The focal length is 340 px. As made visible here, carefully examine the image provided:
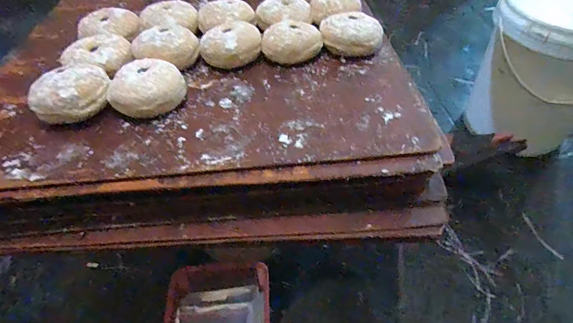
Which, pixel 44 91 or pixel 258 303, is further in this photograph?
pixel 258 303

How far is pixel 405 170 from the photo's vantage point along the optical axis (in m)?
0.352

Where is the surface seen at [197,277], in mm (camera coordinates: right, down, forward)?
(-175, 227, 665)

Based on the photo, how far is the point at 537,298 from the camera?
0.668 m

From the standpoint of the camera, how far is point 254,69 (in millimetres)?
480

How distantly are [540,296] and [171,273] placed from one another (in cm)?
72.3

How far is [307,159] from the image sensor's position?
35.9cm

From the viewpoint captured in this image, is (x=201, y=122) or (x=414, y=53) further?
(x=414, y=53)

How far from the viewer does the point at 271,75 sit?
465 mm

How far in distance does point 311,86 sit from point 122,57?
256 mm

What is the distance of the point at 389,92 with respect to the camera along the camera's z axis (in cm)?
43.7

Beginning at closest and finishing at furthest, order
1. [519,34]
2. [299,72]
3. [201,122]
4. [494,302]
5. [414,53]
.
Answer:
[201,122] → [299,72] → [494,302] → [519,34] → [414,53]

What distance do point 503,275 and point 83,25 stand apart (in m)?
0.912

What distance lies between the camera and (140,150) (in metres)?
0.375

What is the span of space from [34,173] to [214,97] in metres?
0.213

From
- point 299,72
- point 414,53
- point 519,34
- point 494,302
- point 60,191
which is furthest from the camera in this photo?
point 414,53

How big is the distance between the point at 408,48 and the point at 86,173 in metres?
1.346

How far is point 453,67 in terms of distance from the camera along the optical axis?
131.2 cm

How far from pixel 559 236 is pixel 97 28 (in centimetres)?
101.5

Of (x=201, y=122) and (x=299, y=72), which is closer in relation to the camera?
(x=201, y=122)

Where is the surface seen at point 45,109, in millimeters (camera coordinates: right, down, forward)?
(-269, -58, 379)

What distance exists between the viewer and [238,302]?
2.220 ft

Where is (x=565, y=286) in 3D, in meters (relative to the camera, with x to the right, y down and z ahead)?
(0.551, 0.246, 0.670)
